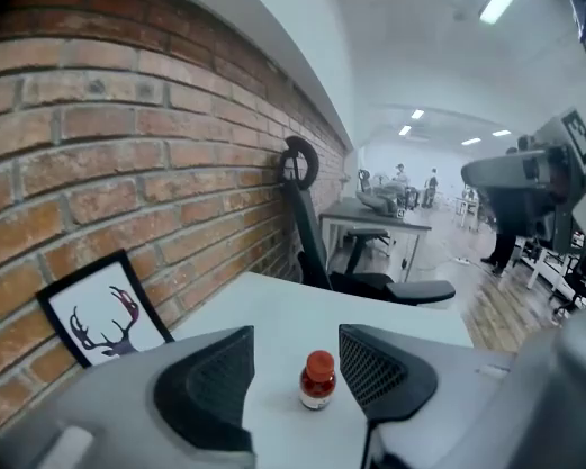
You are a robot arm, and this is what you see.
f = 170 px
Input: Is the camera closer to the surface at (298, 304) than to the surface at (396, 149)?
Output: Yes
Input: Depth-wise, the surface at (249, 192) or the small bottle: which comes first?
Output: The small bottle
Input: Is the white table seen at (276, 297) more than 30 inches from where the picture was taken?
Output: No
